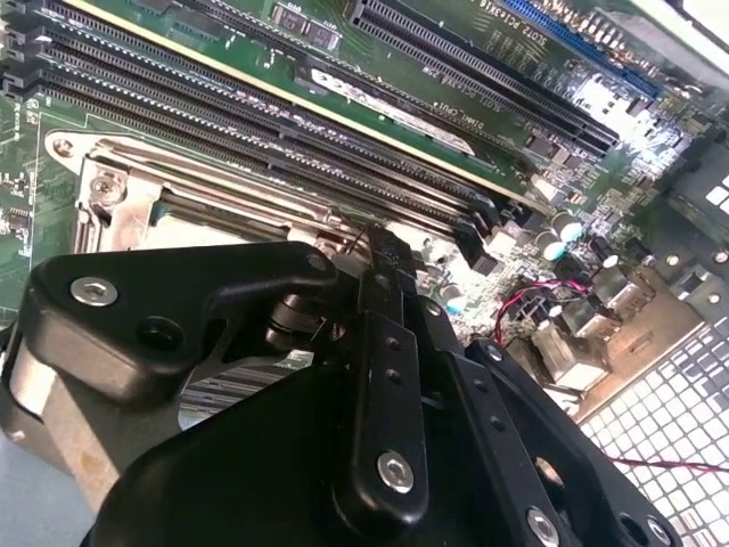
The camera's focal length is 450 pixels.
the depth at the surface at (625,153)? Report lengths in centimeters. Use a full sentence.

Along the camera's viewing axis, the surface at (625,153) is 15.2 centimeters out.

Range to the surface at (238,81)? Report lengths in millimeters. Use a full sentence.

The estimated depth of the surface at (238,81) from the camera is 118 millimeters.

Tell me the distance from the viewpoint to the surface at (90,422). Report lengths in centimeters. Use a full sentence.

The depth of the surface at (90,422) is 6.3 centimeters.

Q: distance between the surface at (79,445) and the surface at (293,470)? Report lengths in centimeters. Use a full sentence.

The real-world distance between the surface at (79,445) and the surface at (293,470) is approximately 3.1 centimeters.

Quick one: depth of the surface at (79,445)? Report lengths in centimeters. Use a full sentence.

From the lens, the surface at (79,445) is about 6.4 centimeters away.

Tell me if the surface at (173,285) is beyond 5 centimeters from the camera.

Yes

